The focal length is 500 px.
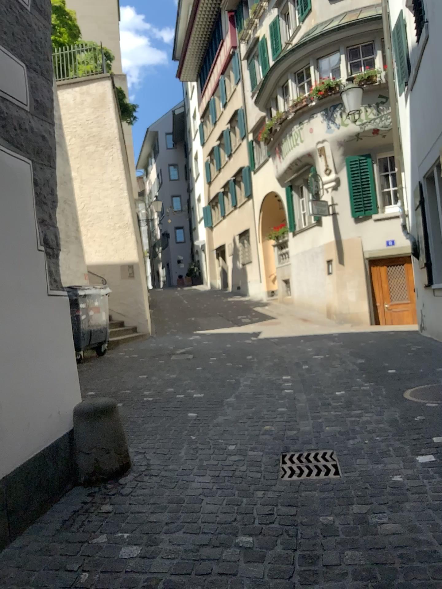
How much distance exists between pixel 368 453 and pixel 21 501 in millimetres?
2160

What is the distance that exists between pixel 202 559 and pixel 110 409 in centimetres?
133

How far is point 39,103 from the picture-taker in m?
3.18

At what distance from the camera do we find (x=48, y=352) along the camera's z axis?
3.05 meters

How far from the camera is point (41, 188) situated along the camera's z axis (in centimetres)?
314

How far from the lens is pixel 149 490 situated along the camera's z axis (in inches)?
116

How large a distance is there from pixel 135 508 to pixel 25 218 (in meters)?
1.76

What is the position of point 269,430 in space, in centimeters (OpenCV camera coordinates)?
(38, 109, 395)

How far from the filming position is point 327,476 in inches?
118

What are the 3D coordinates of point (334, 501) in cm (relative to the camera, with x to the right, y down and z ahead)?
(60, 112, 266)

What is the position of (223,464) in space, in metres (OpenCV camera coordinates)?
(0.01, 1.14, 3.29)

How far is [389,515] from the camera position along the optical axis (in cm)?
245

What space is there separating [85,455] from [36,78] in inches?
95.6

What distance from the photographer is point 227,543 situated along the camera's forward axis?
2.33m

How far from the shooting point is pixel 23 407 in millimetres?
2713

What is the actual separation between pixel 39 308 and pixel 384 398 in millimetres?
3186

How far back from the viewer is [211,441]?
375 centimetres
